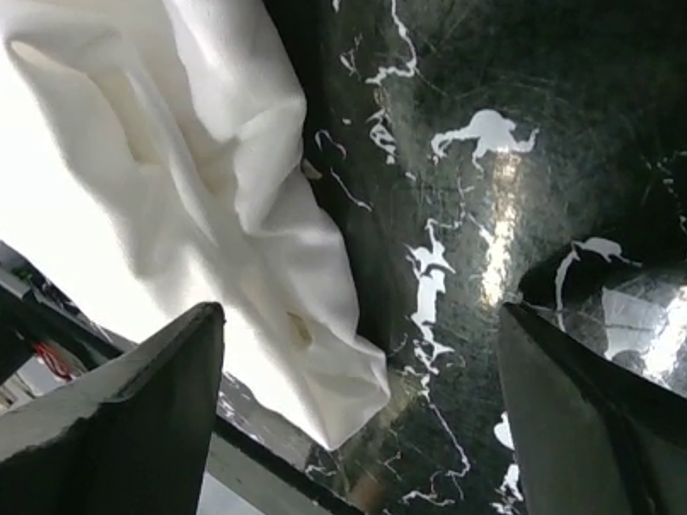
### Pixel (236, 229): more than 40cm from the lens or not?
No

### Along the viewing direction, how far away is pixel (21, 459)? [centimeters]
6.6

### How do pixel (26, 113) and pixel (86, 340) compare, which is closer to the camera?
pixel (26, 113)

### How far is pixel (7, 328) from me, looking through this camera? [centimeters]
54.9

### What distance separates pixel (558, 109) from the camera? [centimeters]
10.6

### depth from camera for pixel (479, 157)
[centimeters]
12.5

### Estimate the real-world distance between pixel (86, 340) and pixel (7, 328). [centimeters]
9.7

